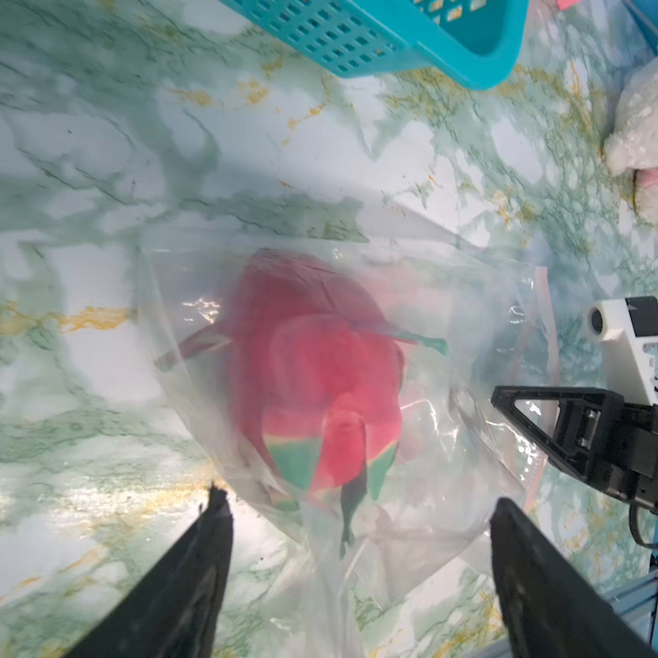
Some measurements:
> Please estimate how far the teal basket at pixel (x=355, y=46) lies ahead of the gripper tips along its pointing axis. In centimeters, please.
16.3
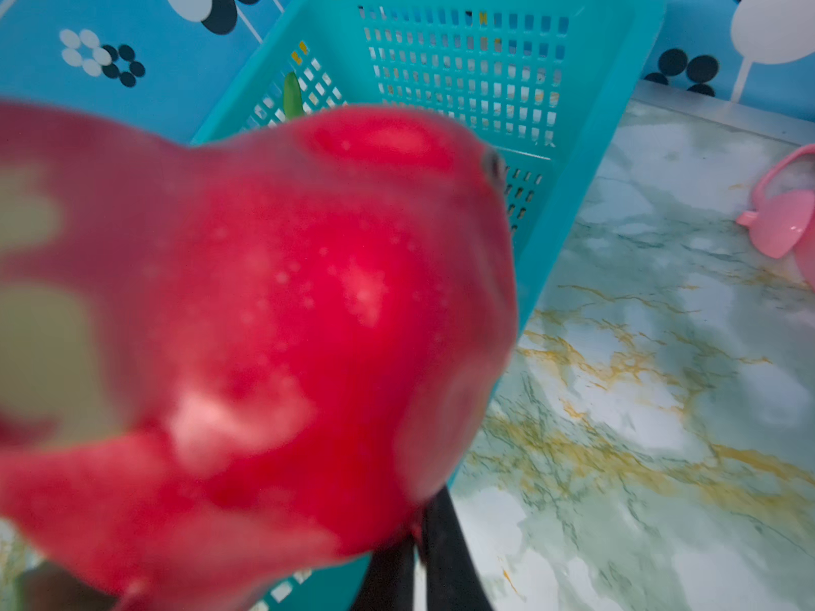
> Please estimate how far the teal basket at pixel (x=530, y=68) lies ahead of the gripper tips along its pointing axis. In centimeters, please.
22.2
